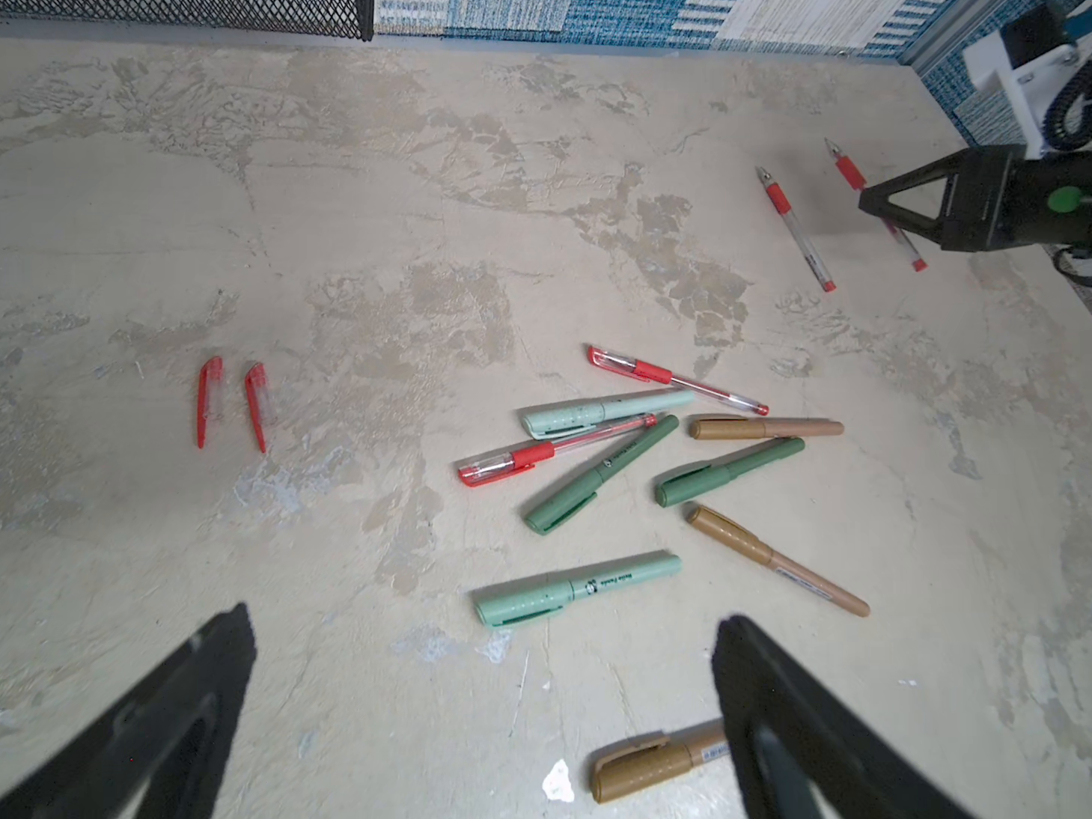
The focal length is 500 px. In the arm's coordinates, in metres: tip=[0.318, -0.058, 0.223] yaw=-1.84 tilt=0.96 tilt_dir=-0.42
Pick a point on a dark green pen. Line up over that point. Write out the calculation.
Dark green pen: at (567, 501)
Going straight down, the gripper lands at: (395, 642)
Offset right in the picture ≈ 0.101 m
Offset up in the picture ≈ 0.074 m
Picture right, in the arm's axes = (cos(yaw), sin(yaw)) = (cos(-1.84), sin(-1.84)) = (-0.266, -0.964)
Picture up, in the arm's axes = (-sin(yaw), cos(yaw)) = (0.964, -0.266)
Move = offset right · picture right + offset up · picture up = 0.101 · (-0.266, -0.964) + 0.074 · (0.964, -0.266) = (0.044, -0.117) m
New position = tip + move = (0.318, -0.058) + (0.044, -0.117) = (0.362, -0.175) m
Distance to move = √(0.044² + (-0.117)²) = 0.125 m
Lined up before the move (within 0.02 m)? 0.125 ≥ 0.02, so no
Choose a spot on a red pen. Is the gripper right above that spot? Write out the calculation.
Red pen: at (623, 364)
Going straight down, the gripper lands at: (395, 642)
Offset right in the picture ≈ 0.155 m
Offset up in the picture ≈ 0.170 m
Picture right, in the arm's axes = (cos(yaw), sin(yaw)) = (cos(-1.84), sin(-1.84)) = (-0.266, -0.964)
Picture up, in the arm's axes = (-sin(yaw), cos(yaw)) = (0.964, -0.266)
Move = offset right · picture right + offset up · picture up = 0.155 · (-0.266, -0.964) + 0.170 · (0.964, -0.266) = (0.123, -0.195) m
New position = tip + move = (0.318, -0.058) + (0.123, -0.195) = (0.441, -0.253) m
Distance to move = √(0.123² + (-0.195)²) = 0.231 m
Lined up (within 0.02 m)? 0.231 ≥ 0.02, so no
